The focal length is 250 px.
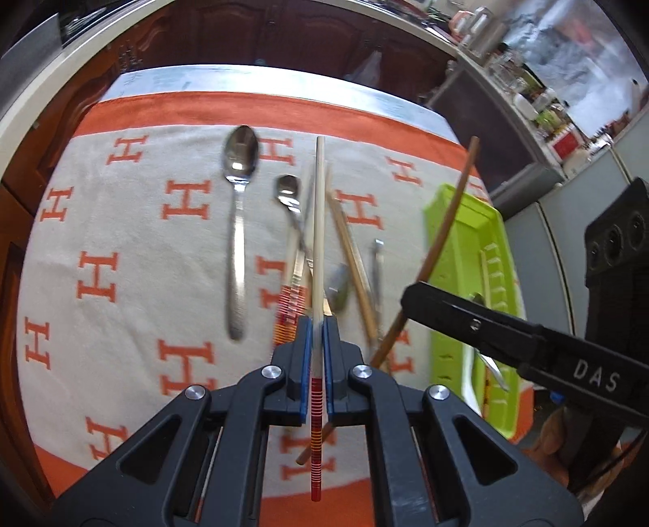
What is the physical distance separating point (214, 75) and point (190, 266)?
0.314 metres

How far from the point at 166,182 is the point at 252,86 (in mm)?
207

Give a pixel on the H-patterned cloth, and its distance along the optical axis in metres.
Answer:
(121, 226), 0.176 metres

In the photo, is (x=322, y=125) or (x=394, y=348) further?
(x=322, y=125)

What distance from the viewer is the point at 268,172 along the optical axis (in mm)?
242

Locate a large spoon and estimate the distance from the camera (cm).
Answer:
[239, 161], 22.3 cm

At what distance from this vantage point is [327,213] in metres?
0.245

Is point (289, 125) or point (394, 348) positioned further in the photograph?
point (289, 125)

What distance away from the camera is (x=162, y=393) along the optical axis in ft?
0.463

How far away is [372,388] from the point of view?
0.231 ft

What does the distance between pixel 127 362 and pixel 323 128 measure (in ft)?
1.085

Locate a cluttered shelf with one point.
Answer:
(547,109)

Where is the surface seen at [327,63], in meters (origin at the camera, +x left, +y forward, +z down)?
(-0.037, 0.767, -0.744)

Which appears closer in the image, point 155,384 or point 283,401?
point 283,401

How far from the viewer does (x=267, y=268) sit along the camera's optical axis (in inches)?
8.11

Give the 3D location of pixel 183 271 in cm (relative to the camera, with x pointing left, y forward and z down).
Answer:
(10.9, 18.3, 1.4)

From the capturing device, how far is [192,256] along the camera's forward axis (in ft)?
0.622

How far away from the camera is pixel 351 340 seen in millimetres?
204

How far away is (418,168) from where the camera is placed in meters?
0.323

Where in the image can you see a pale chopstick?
(320, 226)

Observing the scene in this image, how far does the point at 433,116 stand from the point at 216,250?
501mm

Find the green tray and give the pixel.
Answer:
[458, 226]

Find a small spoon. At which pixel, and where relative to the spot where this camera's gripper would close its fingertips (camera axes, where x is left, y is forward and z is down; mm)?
[288, 187], offset (29, 104, -100)
